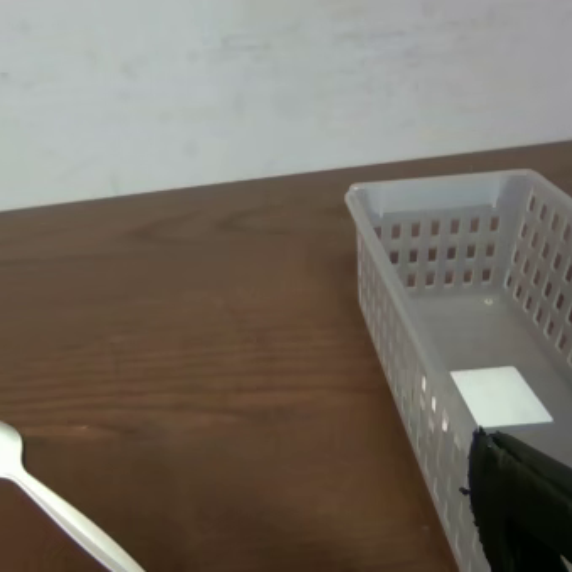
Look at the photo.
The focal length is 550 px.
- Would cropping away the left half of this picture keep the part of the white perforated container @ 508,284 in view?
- yes
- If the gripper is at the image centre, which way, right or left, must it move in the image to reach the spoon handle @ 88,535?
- left
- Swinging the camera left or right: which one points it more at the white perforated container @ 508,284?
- right
